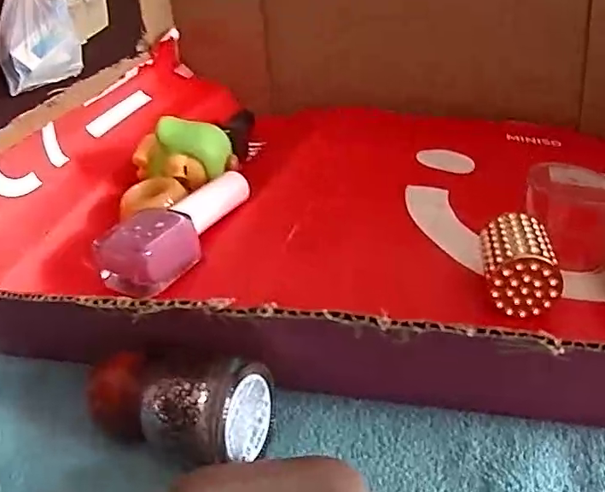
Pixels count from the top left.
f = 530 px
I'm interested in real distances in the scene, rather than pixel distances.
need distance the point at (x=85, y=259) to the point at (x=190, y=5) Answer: about 21.8 centimetres
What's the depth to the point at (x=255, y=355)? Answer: about 13.2 centimetres
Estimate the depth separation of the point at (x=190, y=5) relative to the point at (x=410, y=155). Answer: about 6.3 centimetres
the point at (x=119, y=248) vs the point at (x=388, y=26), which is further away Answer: the point at (x=388, y=26)
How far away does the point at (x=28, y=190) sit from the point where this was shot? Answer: about 24.5 centimetres
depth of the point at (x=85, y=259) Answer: about 22.8 centimetres
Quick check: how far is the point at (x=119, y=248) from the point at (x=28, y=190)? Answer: about 9.2 centimetres
